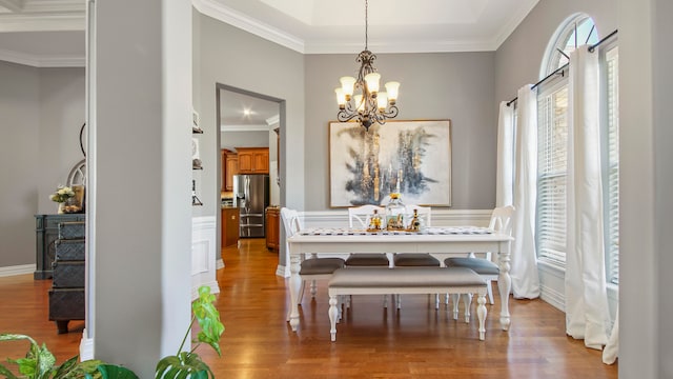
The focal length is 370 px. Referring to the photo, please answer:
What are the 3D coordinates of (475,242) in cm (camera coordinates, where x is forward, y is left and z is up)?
(287, -108, -41)

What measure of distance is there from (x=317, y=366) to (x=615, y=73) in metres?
2.98

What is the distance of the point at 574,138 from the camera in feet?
9.75

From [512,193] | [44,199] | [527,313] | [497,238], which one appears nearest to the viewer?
[497,238]

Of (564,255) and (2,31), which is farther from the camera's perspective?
(2,31)

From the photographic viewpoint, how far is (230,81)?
14.7ft

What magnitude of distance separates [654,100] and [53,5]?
5566 mm

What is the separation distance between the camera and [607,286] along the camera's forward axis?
2.73m

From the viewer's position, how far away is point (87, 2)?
6.72 feet

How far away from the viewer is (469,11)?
458 centimetres

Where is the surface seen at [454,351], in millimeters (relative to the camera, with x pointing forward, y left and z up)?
(2547, -815, -1112)

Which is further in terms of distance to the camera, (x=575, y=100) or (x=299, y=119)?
(x=299, y=119)

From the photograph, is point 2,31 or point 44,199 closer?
point 2,31

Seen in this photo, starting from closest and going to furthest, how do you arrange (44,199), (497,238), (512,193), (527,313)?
1. (497,238)
2. (527,313)
3. (512,193)
4. (44,199)

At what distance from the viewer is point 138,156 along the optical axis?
4.86 feet

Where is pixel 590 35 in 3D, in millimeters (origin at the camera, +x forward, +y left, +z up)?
(3090, -2122, 1287)

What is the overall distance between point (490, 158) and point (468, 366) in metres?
3.41

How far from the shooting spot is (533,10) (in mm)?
3982

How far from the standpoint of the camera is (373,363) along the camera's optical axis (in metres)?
2.37

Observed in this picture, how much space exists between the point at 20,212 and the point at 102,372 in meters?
5.33

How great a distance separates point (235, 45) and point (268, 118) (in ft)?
14.6

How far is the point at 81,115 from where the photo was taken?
5.38 metres

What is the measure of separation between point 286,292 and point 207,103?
231cm
